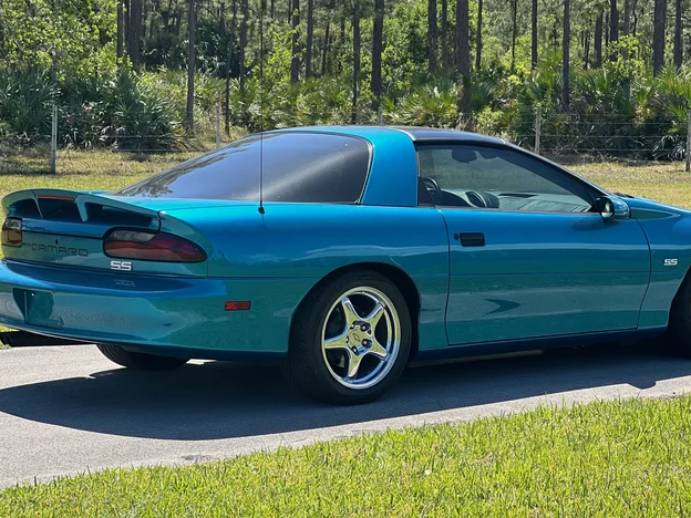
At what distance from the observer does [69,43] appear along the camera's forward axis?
125ft

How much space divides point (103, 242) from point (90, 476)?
4.74 feet

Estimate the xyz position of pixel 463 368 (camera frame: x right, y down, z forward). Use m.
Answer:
(0.70, 0.64, 7.15)

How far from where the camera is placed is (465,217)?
6314mm

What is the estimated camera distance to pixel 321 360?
19.1ft

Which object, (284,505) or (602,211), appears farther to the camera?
(602,211)

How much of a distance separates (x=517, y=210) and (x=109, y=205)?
228 centimetres

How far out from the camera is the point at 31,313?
19.3 feet

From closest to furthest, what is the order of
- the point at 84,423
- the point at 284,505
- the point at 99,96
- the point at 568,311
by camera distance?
1. the point at 284,505
2. the point at 84,423
3. the point at 568,311
4. the point at 99,96

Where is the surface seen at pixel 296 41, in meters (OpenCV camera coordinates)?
(-2.60, -11.48, 64.13)

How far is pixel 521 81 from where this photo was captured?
36522 mm

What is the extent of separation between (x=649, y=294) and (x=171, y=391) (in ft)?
9.17

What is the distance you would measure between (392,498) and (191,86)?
106ft

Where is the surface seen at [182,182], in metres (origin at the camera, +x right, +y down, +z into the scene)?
(-0.86, -0.40, 6.39)

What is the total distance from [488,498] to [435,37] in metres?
44.0

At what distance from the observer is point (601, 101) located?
1247 inches

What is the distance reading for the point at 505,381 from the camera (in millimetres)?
6734

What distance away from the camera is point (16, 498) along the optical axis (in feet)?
14.0

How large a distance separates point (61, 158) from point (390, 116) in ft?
30.7

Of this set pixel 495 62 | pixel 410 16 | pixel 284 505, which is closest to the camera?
pixel 284 505

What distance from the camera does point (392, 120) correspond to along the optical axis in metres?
32.9

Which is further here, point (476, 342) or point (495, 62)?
point (495, 62)

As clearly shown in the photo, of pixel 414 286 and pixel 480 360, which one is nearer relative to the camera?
pixel 414 286
